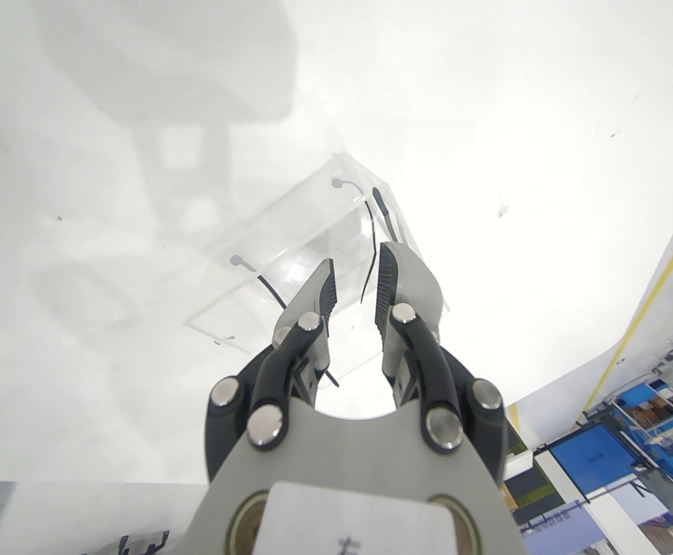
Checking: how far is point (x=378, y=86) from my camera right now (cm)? It's roughly 10.0 centimetres from the lens.
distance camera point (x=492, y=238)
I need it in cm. It's roughly 17.3 centimetres from the lens.
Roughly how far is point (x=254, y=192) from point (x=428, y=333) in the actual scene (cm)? That's roughly 9.7 centimetres.
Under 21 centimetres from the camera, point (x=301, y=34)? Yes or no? yes
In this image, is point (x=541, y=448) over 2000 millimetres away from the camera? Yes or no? yes
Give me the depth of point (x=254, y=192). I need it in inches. Roughly 4.3 inches from the viewpoint.
